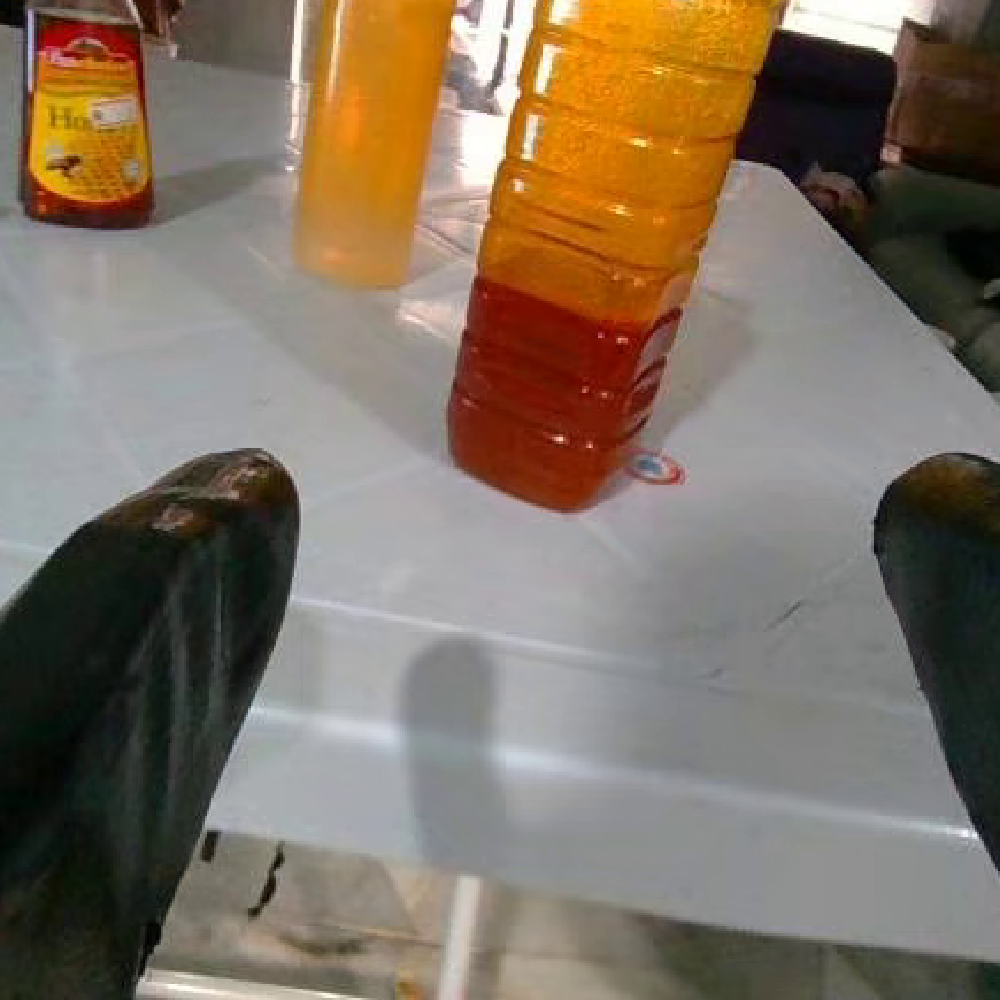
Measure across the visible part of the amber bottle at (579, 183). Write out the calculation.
Physical size ≈ 6.0 cm
Edge pixels: (496, 165), (714, 214)
Apparent size = √((714 − 496)² + (214 − 165)²) = 223 px
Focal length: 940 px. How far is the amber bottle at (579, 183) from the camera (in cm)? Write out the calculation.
Depth = focal length × physical size ÷ apparent size = 940 × 6.0 ÷ 223 = 25.3 cm
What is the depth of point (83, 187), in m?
0.401
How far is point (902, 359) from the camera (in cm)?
47.0
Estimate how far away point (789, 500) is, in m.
0.311
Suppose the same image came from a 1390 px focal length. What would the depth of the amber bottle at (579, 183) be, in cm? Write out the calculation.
Depth = focal length × physical size ÷ apparent size = 1390 × 6.0 ÷ 223 = 37.4 cm
